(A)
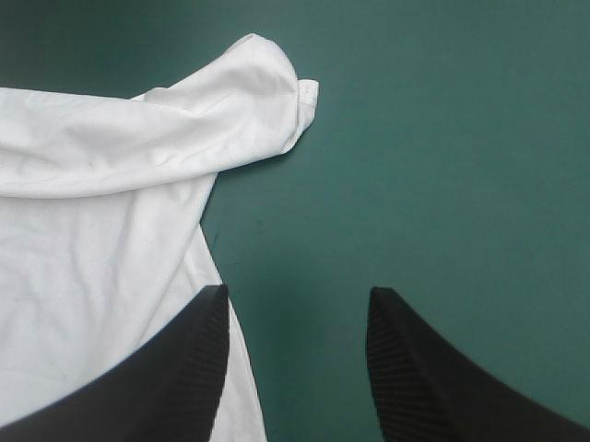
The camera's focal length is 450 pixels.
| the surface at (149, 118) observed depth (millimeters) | 364 |
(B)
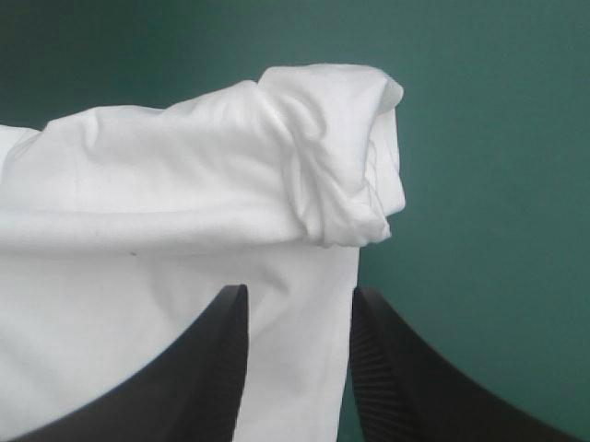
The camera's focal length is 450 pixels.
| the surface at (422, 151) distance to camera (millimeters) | 231 |
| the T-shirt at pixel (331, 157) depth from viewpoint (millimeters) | 159 |
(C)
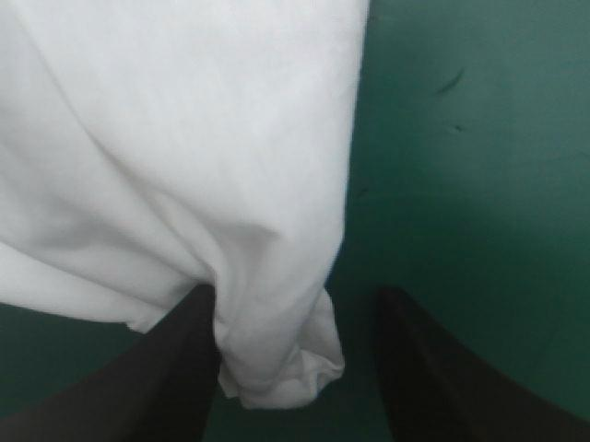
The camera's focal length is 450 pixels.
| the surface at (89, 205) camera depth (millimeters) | 107 |
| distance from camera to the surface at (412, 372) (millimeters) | 91 |
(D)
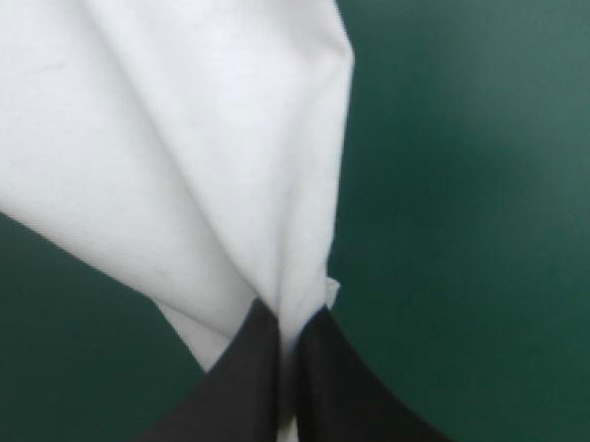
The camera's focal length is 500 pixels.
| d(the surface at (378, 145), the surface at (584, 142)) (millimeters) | 57 |
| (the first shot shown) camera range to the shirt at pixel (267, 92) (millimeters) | 376 |
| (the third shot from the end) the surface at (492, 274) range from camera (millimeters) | 229 |
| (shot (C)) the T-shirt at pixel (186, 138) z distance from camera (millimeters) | 98 |
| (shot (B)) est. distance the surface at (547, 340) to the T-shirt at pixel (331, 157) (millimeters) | 157 |
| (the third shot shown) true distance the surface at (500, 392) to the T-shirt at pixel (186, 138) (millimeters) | 75 |
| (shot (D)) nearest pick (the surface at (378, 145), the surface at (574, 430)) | surface at (378, 145) |
